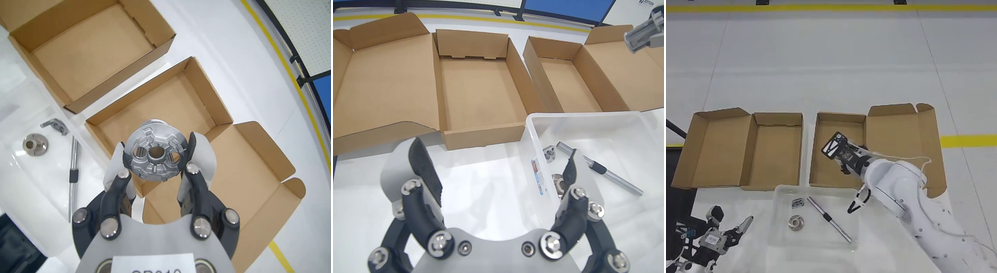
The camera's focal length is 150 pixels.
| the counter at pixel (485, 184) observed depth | 28.4 cm |
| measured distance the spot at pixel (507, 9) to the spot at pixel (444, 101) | 193.6 cm |
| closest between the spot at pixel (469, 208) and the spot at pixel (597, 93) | the spot at pixel (469, 208) |
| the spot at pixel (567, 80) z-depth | 51.6 cm |
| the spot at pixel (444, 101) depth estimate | 35.7 cm |
